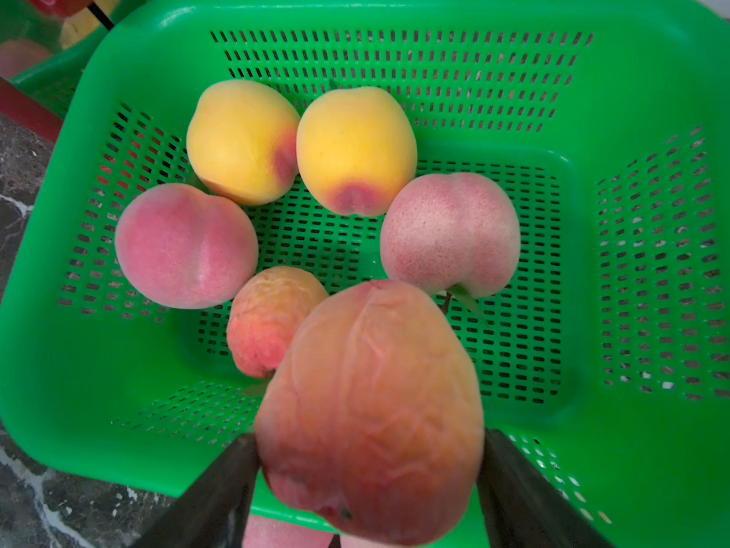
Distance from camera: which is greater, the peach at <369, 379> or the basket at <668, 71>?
The farther one is the basket.
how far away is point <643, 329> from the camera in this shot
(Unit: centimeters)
Looks like 17.4 centimeters.
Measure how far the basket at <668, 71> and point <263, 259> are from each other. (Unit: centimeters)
I'd say 28.2 centimeters.
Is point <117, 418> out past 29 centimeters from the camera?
No.
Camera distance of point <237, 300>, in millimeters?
The depth is 190 millimeters.
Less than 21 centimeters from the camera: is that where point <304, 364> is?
Yes.
